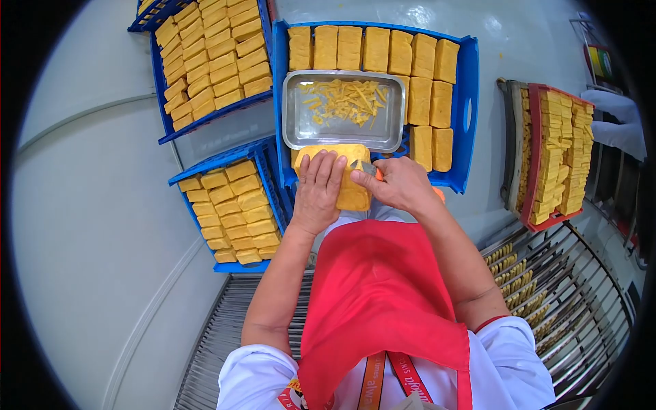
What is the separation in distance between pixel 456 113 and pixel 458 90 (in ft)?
0.256

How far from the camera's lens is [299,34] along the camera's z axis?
40.5cm

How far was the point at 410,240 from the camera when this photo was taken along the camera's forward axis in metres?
0.560

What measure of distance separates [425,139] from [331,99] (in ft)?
0.943

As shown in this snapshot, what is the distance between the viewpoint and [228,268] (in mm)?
971

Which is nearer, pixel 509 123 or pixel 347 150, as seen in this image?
pixel 347 150

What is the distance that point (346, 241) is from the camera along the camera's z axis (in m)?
0.591

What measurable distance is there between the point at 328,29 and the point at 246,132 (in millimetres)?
710

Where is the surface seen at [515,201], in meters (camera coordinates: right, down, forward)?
(1.031, -0.056, 0.854)

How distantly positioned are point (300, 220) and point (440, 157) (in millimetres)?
453

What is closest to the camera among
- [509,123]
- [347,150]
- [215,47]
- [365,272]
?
[347,150]

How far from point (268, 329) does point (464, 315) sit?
0.324 meters

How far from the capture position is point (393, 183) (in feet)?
1.020

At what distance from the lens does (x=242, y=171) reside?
74.7 centimetres

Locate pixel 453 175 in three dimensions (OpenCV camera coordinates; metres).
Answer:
(0.383, -0.114, 0.586)

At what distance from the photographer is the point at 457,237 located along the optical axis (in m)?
0.281

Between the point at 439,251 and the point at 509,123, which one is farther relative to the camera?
the point at 509,123

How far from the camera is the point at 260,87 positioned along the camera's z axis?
2.171 feet

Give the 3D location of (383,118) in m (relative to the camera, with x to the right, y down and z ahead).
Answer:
(0.136, -0.247, 0.513)

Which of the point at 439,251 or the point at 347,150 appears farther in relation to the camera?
the point at 347,150

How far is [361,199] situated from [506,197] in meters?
1.122

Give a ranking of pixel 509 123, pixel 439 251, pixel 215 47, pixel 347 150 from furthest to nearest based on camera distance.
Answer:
pixel 509 123, pixel 215 47, pixel 347 150, pixel 439 251

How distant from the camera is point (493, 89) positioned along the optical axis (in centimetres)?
71.1
